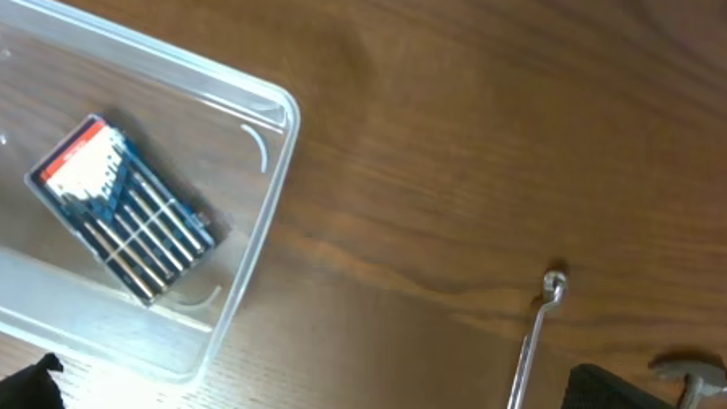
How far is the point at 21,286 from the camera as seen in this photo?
37.1cm

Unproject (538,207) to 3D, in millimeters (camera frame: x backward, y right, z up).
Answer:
(-400, 127, -3)

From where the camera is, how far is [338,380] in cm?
39.0

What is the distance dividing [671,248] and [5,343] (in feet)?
1.655

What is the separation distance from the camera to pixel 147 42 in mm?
318

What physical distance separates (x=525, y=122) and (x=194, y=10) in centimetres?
25.9

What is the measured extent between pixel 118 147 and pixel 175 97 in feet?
0.183

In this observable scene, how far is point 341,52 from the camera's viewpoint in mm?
390

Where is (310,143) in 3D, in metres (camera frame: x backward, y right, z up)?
(-0.389, -0.040, 0.045)

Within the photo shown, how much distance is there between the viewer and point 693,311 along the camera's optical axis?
1.339 ft

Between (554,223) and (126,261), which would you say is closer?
(126,261)

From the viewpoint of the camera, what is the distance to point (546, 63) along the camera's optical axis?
1.316 ft

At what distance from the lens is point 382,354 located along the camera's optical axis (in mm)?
392

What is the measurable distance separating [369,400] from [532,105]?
0.249m

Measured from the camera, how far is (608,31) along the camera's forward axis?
1.326 feet

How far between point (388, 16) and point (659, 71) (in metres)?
0.202

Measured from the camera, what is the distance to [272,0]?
38.7 cm

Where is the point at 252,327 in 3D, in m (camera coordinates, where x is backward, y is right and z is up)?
(-0.385, -0.083, -0.092)

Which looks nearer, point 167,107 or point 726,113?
point 167,107

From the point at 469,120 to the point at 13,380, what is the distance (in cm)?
35.8

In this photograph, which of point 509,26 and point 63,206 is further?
point 509,26
